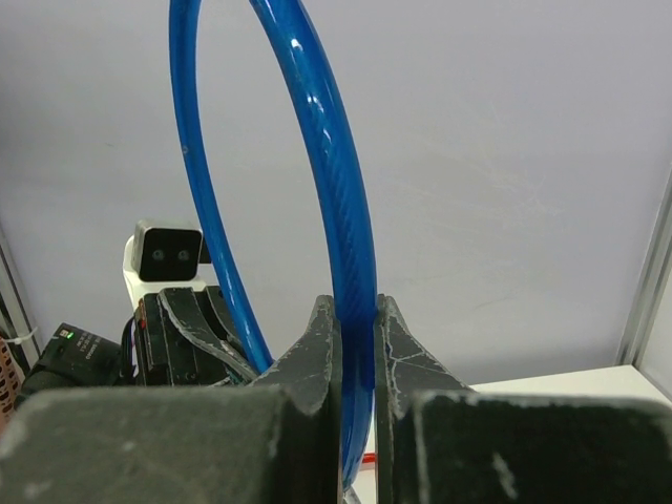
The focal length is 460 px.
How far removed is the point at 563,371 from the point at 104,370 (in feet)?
2.650

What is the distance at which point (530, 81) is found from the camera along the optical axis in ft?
2.004

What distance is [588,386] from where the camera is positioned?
76.4 centimetres

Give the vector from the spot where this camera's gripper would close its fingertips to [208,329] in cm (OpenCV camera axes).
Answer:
(-8.8, 3.1, 14.2)

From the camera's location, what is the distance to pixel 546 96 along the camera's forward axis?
0.622 m

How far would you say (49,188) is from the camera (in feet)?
1.992

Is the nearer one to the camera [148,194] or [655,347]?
[148,194]

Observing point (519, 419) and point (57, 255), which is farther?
point (57, 255)

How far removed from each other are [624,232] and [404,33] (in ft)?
1.626

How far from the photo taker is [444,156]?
2.112 ft

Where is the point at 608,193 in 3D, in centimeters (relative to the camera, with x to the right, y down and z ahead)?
(43.8, -9.4, 69.8)

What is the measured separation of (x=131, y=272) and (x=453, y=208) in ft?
1.582

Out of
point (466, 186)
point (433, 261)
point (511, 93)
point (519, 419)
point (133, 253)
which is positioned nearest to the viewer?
point (519, 419)

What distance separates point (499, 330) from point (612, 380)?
224 mm

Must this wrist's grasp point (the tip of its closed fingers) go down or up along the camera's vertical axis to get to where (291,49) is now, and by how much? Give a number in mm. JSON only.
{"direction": "up", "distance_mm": 63}

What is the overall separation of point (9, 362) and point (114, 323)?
6.48 inches

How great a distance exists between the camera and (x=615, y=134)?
65.7 cm

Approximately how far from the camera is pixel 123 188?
616mm

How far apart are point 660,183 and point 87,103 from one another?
0.842 m

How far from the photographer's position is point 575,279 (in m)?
0.762

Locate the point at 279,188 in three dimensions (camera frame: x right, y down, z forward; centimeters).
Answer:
(-7.7, -8.8, 63.8)

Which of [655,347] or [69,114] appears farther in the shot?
[655,347]

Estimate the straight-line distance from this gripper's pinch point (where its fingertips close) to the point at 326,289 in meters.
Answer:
0.568

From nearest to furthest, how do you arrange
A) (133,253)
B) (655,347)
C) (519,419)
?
(519,419) < (133,253) < (655,347)

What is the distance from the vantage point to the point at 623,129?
0.655 meters

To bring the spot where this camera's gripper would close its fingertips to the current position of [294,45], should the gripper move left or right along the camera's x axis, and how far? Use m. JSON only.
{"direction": "left", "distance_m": 0.018}

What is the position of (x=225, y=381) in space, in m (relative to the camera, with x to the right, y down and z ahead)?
(-0.064, 0.076, 0.269)
